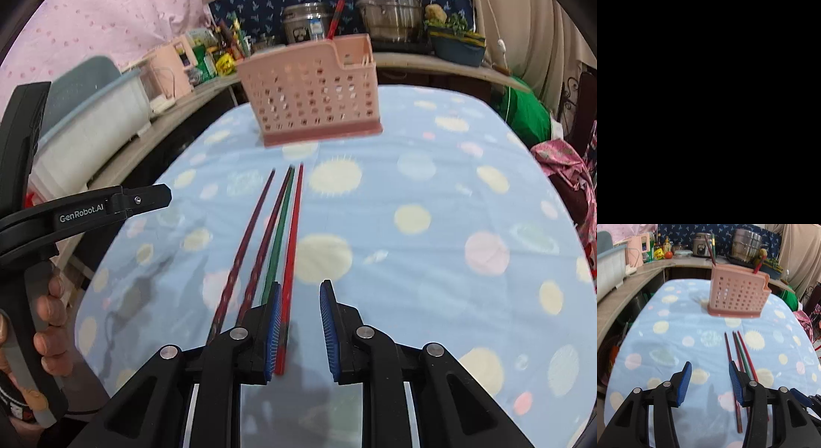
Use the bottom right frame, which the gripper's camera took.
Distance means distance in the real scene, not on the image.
Pixel column 673, row 387 is how far from pixel column 705, row 319?
roughly 23.8 centimetres
Let me know the depth of the pink perforated utensil basket at column 737, row 296.
roughly 26.6 centimetres
Distance of the blue spotted tablecloth at column 675, row 345 from the lens?
roughly 23.7 centimetres
Estimate how far from the lens pixel column 714, row 355 is.
roughly 23.2 centimetres
Which one is more distant from the lens: pixel column 778, row 313 or pixel column 705, row 319?
pixel column 778, row 313
